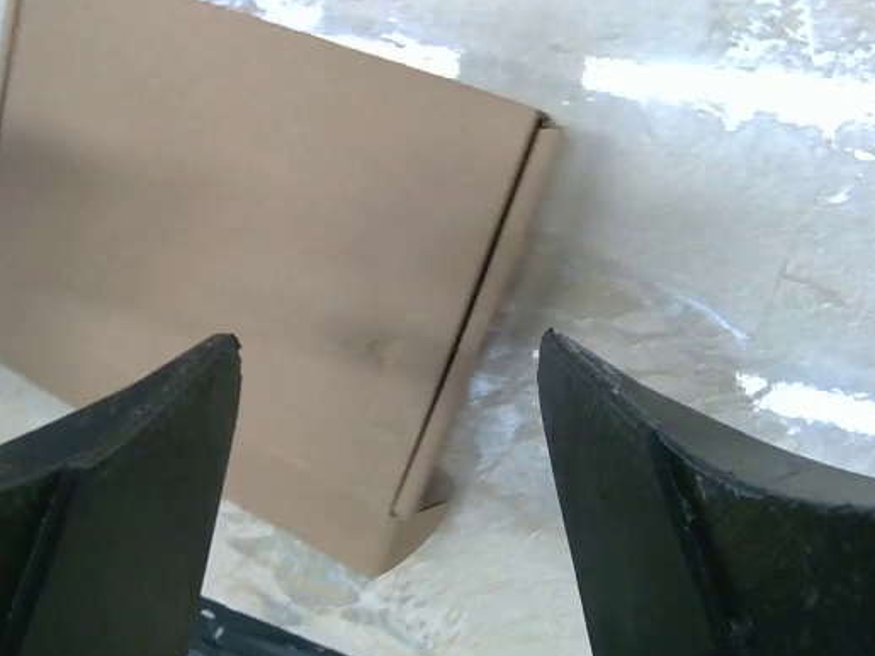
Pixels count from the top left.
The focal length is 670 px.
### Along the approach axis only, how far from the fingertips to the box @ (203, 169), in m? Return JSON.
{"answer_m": 0.084}

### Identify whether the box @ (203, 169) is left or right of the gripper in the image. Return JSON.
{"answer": "left"}

